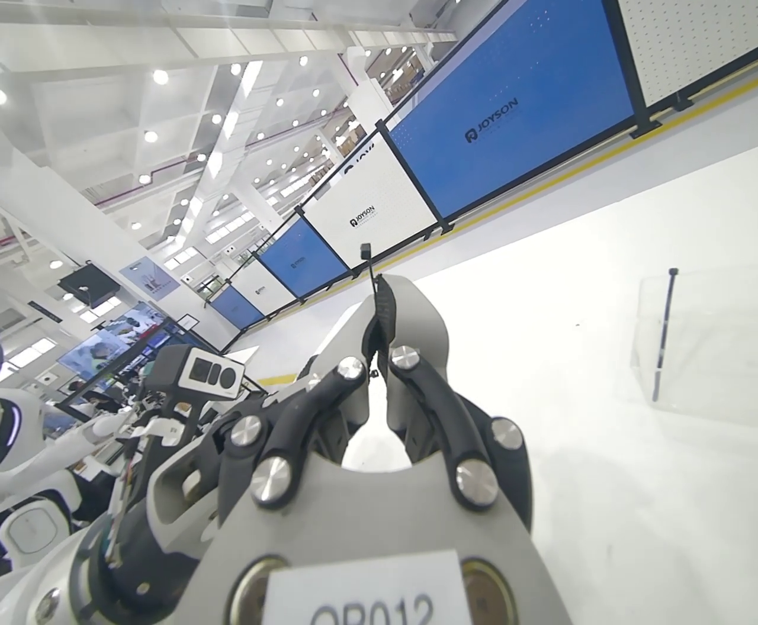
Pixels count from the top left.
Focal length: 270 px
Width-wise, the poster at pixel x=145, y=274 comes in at 0.49m.
